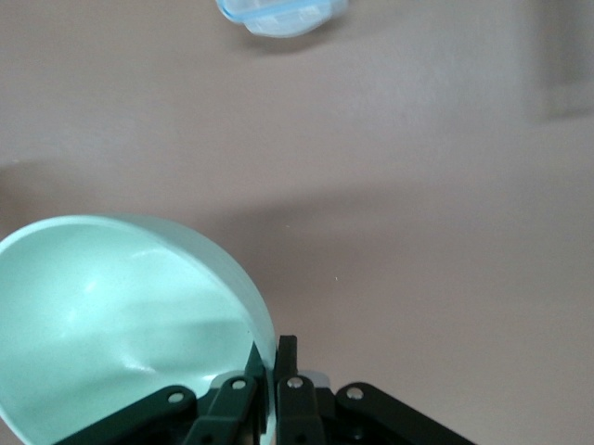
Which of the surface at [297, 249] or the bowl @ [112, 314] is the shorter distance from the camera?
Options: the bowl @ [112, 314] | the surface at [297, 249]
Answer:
the bowl @ [112, 314]
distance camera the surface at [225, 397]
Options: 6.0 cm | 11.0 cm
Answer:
11.0 cm
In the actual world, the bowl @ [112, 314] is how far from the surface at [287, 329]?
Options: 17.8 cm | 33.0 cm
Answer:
33.0 cm
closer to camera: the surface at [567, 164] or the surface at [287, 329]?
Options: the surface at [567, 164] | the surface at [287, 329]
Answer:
the surface at [567, 164]
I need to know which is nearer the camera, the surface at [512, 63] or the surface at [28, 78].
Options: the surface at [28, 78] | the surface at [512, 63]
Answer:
the surface at [512, 63]
